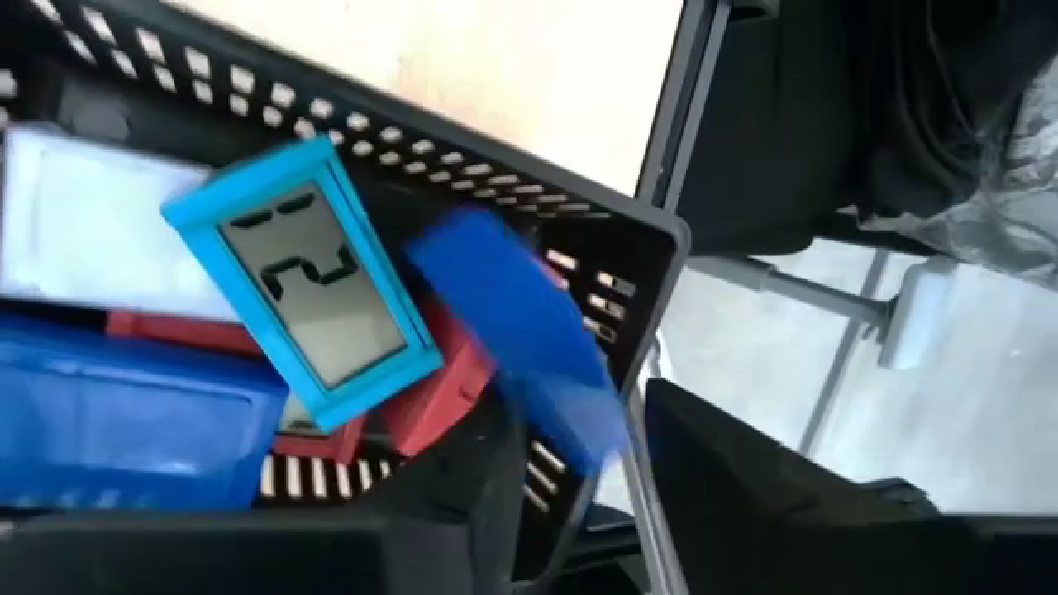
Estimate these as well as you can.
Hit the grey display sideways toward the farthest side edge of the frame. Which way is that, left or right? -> Right
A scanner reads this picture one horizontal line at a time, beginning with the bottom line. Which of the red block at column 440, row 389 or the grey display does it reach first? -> The red block
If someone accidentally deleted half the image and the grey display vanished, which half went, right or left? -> Left
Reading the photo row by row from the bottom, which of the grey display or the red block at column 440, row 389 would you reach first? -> The red block
